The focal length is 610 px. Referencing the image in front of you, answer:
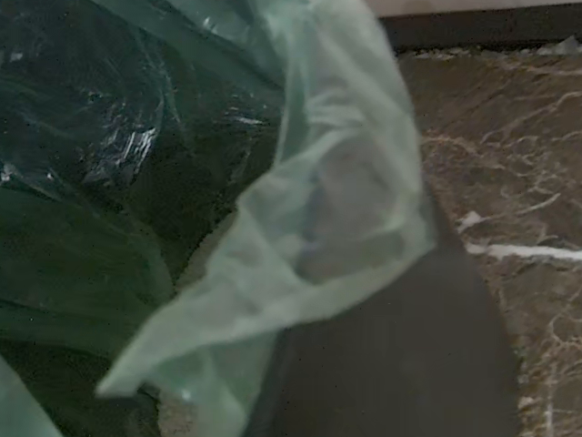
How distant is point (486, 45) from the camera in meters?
0.381

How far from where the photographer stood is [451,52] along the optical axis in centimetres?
39.6

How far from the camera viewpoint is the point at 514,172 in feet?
1.104

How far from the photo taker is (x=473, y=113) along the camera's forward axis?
352 mm

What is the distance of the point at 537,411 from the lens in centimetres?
30.5
